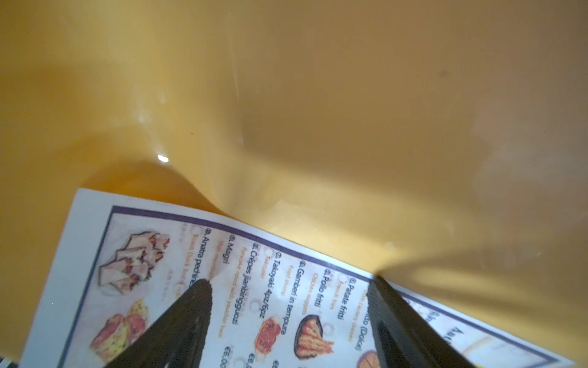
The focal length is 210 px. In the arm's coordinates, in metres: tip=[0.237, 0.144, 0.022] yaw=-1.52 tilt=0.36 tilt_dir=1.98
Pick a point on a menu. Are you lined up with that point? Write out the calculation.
Menu: at (137, 248)
Where the gripper would land: (293, 286)
Offset right in the image ≈ -0.066 m
Offset up in the image ≈ 0.021 m
Image right, in the arm's axes = (cos(yaw), sin(yaw)) = (cos(-1.52), sin(-1.52)) = (0.051, -0.999)
Image up, in the arm's axes = (-sin(yaw), cos(yaw)) = (0.999, 0.051)
Move = offset right × image right + offset up × image up = -0.066 × (0.051, -0.999) + 0.021 × (0.999, 0.051) = (0.018, 0.067) m
Target = tip + move = (0.237, 0.144) + (0.018, 0.067) = (0.255, 0.211) m
Length of the move = √(0.018² + 0.067²) = 0.069 m
Lined up (within 0.02 m)? 0.069 ≥ 0.02, so no
